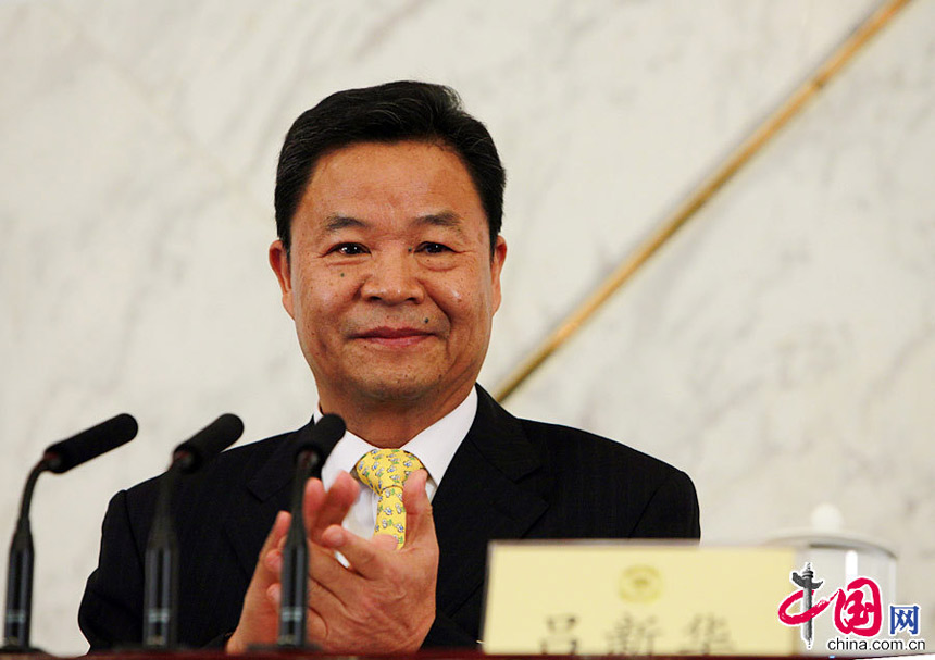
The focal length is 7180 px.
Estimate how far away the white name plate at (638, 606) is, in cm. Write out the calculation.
Opposite edges: (486, 590), (793, 590)
True size across the view ≈ 19.4 cm
Size in the image = 793 - 486 = 307 px
Depth = focal length × true size / size in the image = 7180 × 19.4 / 307 = 453.7 cm
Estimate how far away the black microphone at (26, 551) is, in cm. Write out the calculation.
Opposite edges: (120, 414), (7, 653)
True size across the view ≈ 17.2 cm
Size in the image = √((120 - 7)² + (653 - 414)²) = 264 px
Depth = focal length × true size / size in the image = 7180 × 17.2 / 264 = 467.8 cm
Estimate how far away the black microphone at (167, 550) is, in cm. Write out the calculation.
Opposite edges: (219, 415), (145, 648)
True size across the view ≈ 15.7 cm
Size in the image = √((219 - 145)² + (648 - 415)²) = 244 px
Depth = focal length × true size / size in the image = 7180 × 15.7 / 244 = 462.0 cm
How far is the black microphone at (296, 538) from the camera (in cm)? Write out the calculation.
Opposite edges: (326, 415), (283, 647)
True size across the view ≈ 15.1 cm
Size in the image = √((326 - 283)² + (647 - 415)²) = 236 px
Depth = focal length × true size / size in the image = 7180 × 15.1 / 236 = 459.4 cm
